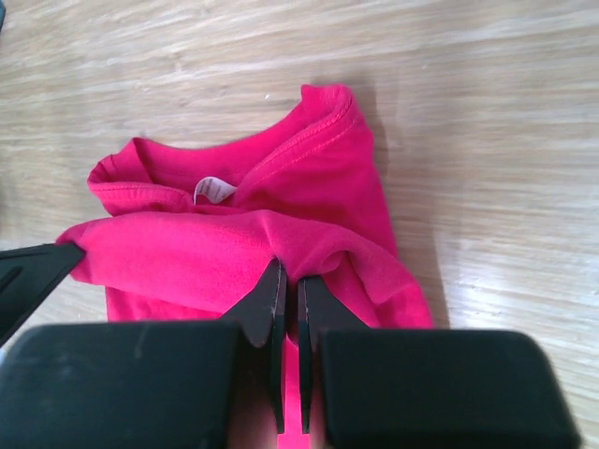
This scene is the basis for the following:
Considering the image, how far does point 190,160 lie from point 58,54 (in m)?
0.17

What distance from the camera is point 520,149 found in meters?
0.15

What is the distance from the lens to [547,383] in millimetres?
31

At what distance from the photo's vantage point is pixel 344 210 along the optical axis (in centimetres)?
18.0

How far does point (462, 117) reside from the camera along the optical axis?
158 mm

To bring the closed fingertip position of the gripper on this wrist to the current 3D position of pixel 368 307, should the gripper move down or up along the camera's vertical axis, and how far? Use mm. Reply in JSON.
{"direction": "down", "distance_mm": 19}

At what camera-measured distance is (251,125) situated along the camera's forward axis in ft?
0.71

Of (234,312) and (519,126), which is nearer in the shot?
(234,312)

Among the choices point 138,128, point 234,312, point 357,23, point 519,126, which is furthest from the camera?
point 138,128

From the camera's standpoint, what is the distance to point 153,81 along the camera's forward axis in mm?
248

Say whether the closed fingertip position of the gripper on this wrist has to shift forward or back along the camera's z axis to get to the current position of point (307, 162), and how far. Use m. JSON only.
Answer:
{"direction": "forward", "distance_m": 0.031}

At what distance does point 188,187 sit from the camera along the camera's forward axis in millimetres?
243

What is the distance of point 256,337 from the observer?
0.232 feet

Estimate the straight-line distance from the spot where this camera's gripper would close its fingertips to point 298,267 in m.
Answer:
0.03

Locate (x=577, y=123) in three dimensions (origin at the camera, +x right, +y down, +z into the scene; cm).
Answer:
(10.6, -3.8, 13.9)

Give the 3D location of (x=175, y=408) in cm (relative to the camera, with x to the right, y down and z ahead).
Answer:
(-1.1, 1.6, 3.2)

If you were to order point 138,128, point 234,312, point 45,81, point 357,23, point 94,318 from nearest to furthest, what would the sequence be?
point 234,312
point 357,23
point 138,128
point 45,81
point 94,318

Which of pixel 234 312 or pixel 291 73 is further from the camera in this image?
pixel 291 73

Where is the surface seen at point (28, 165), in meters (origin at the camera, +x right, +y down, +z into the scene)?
(-0.279, -0.060, 0.371)

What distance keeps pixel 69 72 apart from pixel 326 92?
9.39 inches

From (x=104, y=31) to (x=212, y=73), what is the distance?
4.24 inches

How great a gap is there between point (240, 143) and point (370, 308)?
0.399ft

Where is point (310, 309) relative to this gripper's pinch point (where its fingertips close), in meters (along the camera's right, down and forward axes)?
(0.005, 0.003, -0.059)

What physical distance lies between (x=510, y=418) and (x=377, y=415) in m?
0.01

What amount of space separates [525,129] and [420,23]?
0.207 feet

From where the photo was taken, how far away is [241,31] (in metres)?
0.20

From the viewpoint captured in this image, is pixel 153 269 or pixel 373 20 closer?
pixel 373 20
